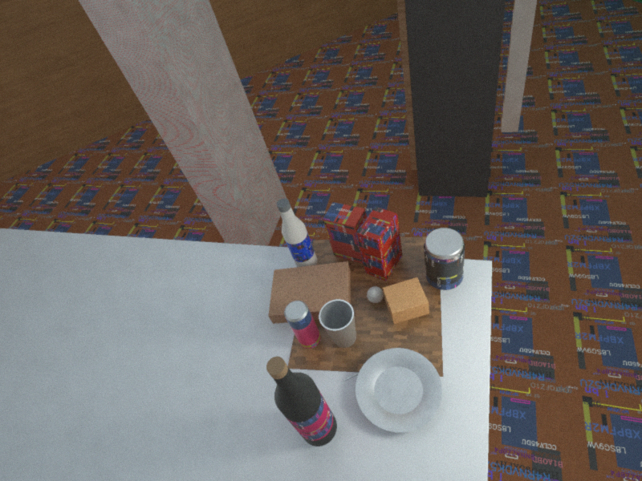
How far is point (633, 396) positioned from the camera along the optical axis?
1547 mm

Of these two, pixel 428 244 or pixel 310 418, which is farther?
pixel 428 244

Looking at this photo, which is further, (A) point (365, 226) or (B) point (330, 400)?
(A) point (365, 226)

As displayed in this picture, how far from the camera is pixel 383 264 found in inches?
40.72

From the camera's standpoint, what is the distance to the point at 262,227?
2.342m

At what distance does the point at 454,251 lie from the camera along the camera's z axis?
3.047 ft

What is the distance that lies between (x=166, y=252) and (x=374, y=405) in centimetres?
79.5

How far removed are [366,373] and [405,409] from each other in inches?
4.25

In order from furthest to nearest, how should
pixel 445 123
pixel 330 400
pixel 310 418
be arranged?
1. pixel 445 123
2. pixel 330 400
3. pixel 310 418

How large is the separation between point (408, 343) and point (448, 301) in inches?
5.60

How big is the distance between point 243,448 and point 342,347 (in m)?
0.296

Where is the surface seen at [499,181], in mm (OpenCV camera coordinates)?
(972, -321, 2347)

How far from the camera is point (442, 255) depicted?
3.049 ft

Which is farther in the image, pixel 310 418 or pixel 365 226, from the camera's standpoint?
pixel 365 226

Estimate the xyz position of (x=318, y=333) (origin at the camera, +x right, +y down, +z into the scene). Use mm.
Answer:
(-5, 215, 999)

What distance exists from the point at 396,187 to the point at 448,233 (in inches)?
61.49

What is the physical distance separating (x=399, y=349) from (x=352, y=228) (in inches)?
11.66

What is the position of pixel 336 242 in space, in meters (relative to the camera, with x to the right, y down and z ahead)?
(0.040, 0.005, 1.109)

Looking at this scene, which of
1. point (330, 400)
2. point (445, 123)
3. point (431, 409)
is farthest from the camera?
point (445, 123)

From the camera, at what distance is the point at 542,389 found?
1629mm

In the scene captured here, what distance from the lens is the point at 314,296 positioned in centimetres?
105.1

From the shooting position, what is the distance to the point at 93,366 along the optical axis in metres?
1.112

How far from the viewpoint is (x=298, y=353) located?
100.4 centimetres
